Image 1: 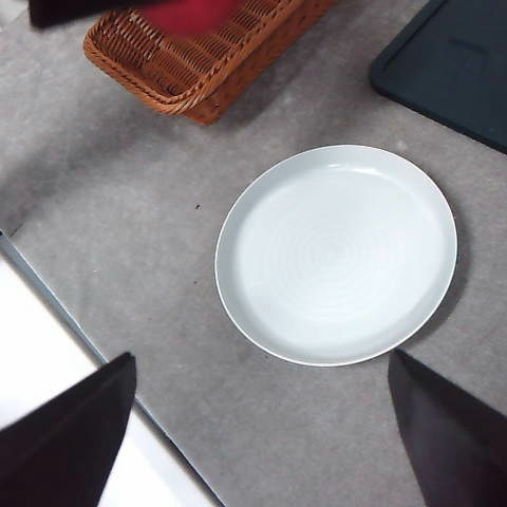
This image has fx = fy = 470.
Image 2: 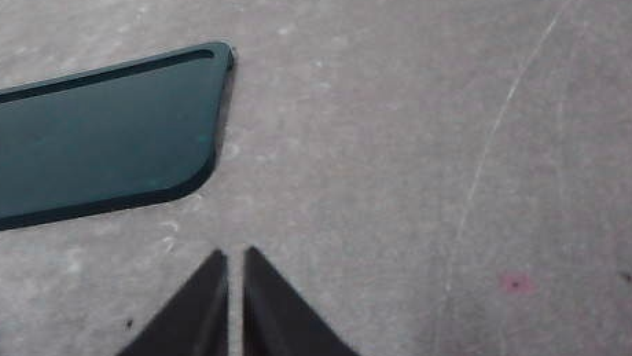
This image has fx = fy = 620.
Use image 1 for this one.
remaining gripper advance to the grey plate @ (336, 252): 10 inches
